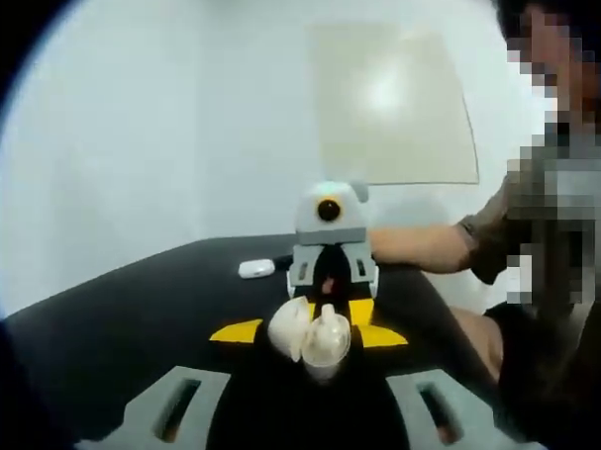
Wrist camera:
Prompt: Quick one: the spot at column 382, row 72 or the spot at column 189, row 219, which is farther out from the camera?
Response: spot at column 189, row 219

Prompt: Is the spot at column 309, row 69 set back farther from the camera than the spot at column 207, row 206? (yes/no)
Response: no

Prompt: How far from the spot at column 386, row 78 is the spot at column 309, row 69? Use inches. Number only.
Response: 11.2

Prompt: At what distance from the camera does the spot at column 372, row 220 appear? Use inches. Number only.
Response: 26.5

Prompt: How far off is the spot at column 302, row 53 from whoever took this picture? Use inches. Number only.
Response: 24.0

Prompt: Looking at this photo, what's the depth of the spot at column 386, row 78? Use inches. Number only.
Response: 22.3

Prompt: I'd like to know the distance between the spot at column 372, row 220 and the spot at column 382, row 72. Use inches. Number only.
Response: 21.5

Prompt: Give the 3D distance separating the spot at column 302, row 53 and the spot at column 207, row 206. Use inches. Number only.
Response: 28.3

